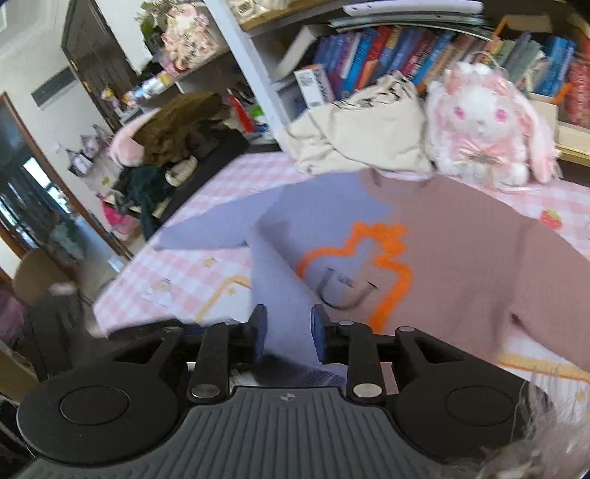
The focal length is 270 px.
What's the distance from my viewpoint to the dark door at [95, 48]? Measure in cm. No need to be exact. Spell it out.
one hundred twenty-four centimetres
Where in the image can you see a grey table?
can't see any grey table
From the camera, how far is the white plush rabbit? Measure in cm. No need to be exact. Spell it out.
twenty-seven centimetres
